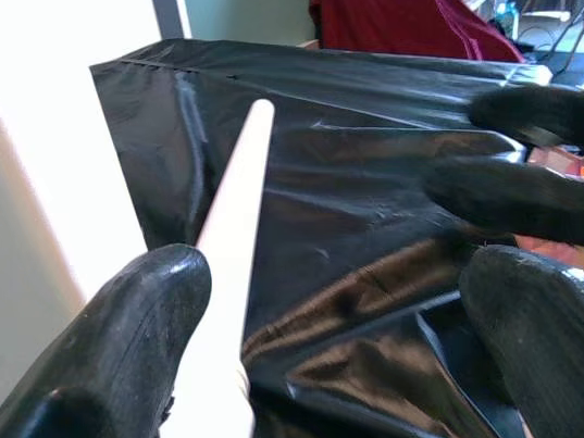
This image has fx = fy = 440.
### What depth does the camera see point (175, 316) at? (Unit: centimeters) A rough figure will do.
The distance from the camera to point (175, 316) is 8 cm.

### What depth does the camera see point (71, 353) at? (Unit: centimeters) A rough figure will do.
The distance from the camera to point (71, 353) is 6 cm.

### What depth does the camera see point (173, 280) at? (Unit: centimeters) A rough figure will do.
The distance from the camera to point (173, 280) is 8 cm.

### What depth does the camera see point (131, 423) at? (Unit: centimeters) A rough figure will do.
The distance from the camera to point (131, 423) is 7 cm.

